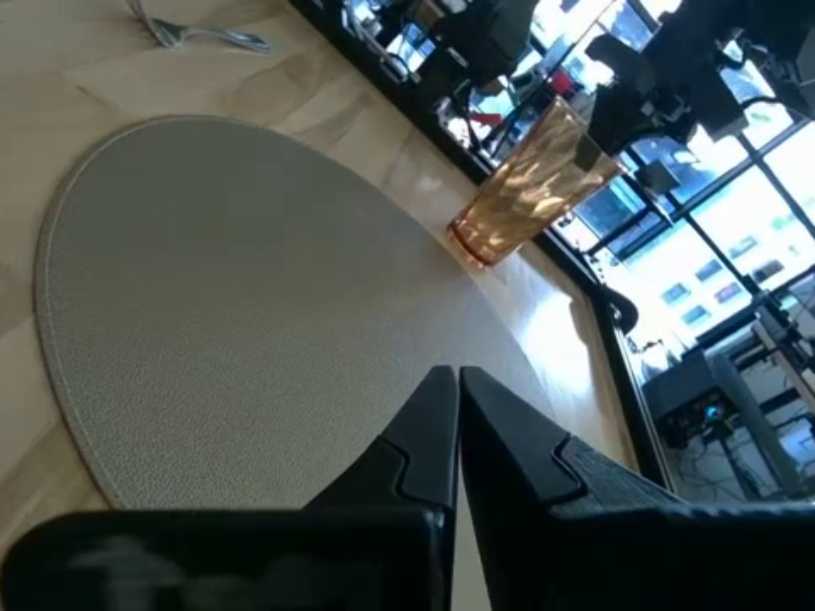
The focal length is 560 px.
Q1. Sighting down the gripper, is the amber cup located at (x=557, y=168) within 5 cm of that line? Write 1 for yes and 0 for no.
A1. 0

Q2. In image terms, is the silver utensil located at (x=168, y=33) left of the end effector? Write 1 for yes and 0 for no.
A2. 1

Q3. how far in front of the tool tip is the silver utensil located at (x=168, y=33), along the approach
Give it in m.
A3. 0.341 m.

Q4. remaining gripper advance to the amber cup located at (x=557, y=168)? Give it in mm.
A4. 408 mm.

